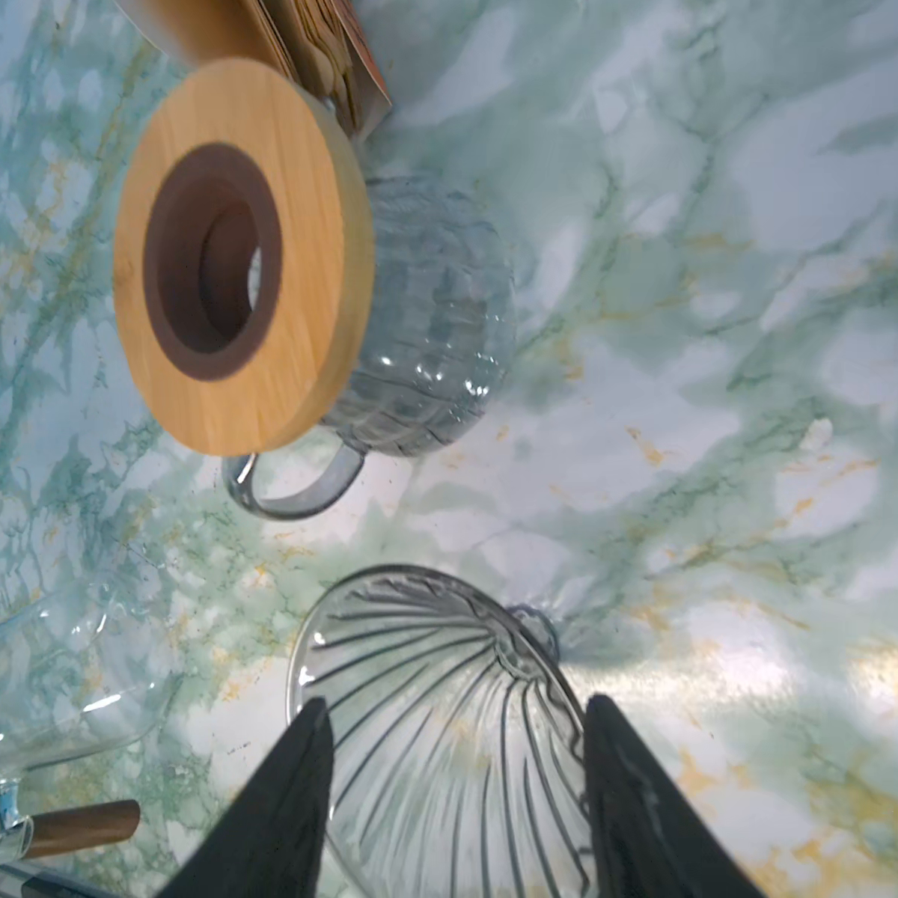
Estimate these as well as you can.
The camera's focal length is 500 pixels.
what's the forward distance to the handle at [97, 825] from the fingertips along the tool axis
[inches] Answer in JSON.
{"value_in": 4.7}

In the camera on the hand, the handle at [97, 825] is how much up or down from the gripper center line (inches)? Answer in JSON. Positive means down.
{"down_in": 10.2}

How far apart sideways are the gripper tips and the handle at [97, 825], and in what direction (inches)? Answer in JSON. Positive means left.
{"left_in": 8.8}

